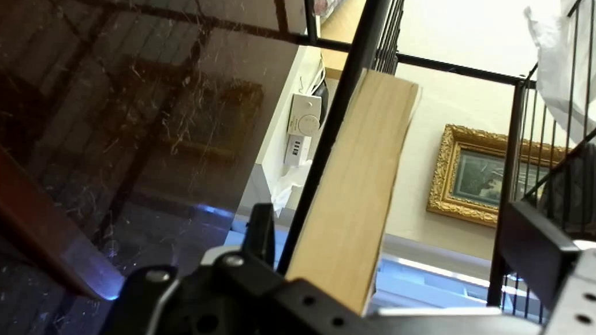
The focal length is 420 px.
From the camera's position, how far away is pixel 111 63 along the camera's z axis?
25.2 cm

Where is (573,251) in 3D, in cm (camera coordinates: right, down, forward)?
(8.0, 2.4, 12.1)

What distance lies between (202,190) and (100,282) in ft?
0.493

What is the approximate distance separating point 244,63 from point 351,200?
0.327m

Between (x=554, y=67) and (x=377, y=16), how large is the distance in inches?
9.18

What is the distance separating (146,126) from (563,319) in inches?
10.94

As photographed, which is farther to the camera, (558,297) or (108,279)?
(108,279)

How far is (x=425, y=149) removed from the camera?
1.313 meters

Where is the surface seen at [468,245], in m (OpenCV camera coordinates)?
(0.532, 0.243, 1.308)

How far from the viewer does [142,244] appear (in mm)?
338

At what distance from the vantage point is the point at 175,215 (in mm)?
379

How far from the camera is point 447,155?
1282mm

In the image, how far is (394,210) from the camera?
1.305 meters

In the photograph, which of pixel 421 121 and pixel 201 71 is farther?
pixel 421 121

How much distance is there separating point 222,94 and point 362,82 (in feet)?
0.803

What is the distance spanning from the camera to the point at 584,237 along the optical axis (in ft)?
0.957

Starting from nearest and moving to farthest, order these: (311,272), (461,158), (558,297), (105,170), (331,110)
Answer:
(558,297), (311,272), (331,110), (105,170), (461,158)

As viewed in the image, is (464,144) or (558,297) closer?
(558,297)

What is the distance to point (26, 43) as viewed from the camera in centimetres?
19.5

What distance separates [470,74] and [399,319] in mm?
552

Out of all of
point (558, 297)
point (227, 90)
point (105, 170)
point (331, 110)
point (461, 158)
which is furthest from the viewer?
point (461, 158)

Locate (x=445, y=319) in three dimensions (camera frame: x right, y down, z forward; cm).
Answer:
(3.3, 3.4, 9.3)

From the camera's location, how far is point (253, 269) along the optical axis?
11.2 centimetres
